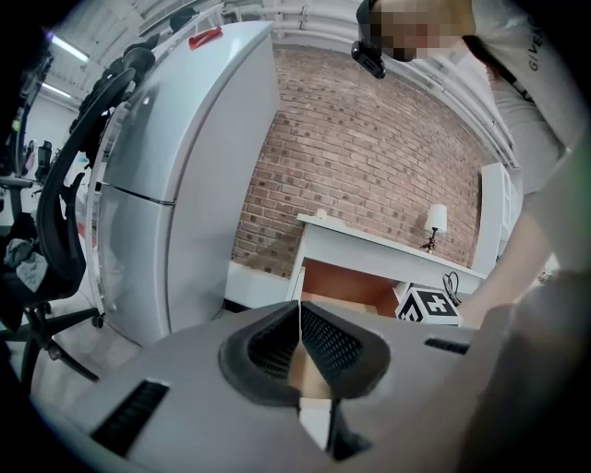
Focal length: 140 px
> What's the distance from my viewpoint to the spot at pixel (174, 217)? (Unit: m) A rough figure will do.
It's roughly 0.32 metres from the lens.
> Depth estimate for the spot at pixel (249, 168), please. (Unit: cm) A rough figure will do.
Roughly 71 centimetres.
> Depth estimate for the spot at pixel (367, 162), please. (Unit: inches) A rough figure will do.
Roughly 32 inches.
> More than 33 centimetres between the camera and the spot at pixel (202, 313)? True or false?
True.
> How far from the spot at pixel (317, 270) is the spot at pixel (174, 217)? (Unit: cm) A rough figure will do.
They're about 43 centimetres apart.
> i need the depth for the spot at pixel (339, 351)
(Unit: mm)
Looks like 63 millimetres.
